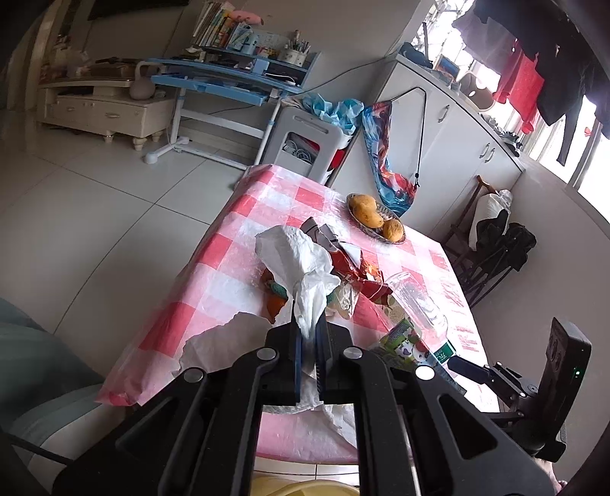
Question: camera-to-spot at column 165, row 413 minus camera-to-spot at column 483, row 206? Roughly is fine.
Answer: -109 cm.

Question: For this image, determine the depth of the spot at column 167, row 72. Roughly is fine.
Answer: 74 cm.

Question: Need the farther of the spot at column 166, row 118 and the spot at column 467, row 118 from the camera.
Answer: The spot at column 166, row 118.

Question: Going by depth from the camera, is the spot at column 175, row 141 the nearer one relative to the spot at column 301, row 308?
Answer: No.

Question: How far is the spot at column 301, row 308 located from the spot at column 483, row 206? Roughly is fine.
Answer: 156 cm.

